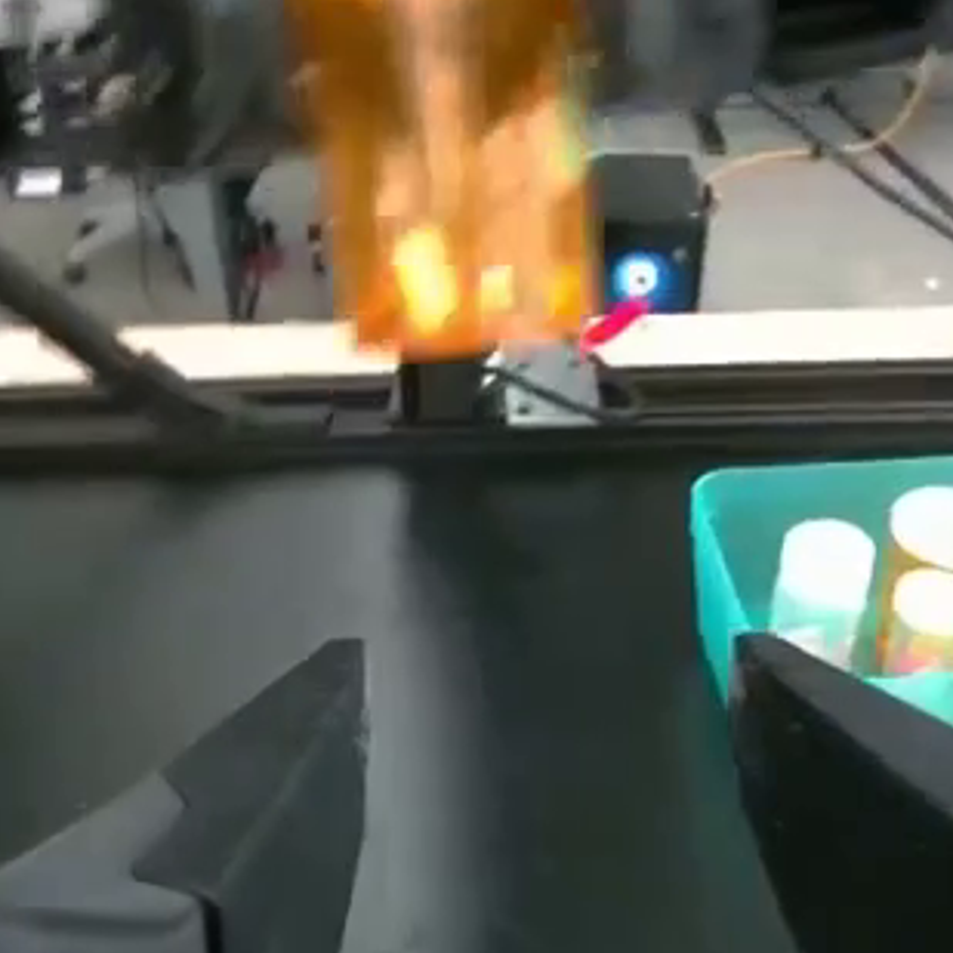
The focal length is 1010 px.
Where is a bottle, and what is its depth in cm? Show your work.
Position in the image: (821, 596)
Edges: (775, 580), (868, 600)
Apparent span = sqrt((868 - 775)^2 + (600 - 580)^2) = 95 px
Real span: about 3.4 cm
Depth = focal length * real span / apparent span = 1010 * 3.4 / 95 = 36.1 cm
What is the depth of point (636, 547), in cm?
48.0
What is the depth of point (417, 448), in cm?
55.0
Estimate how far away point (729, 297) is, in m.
2.638
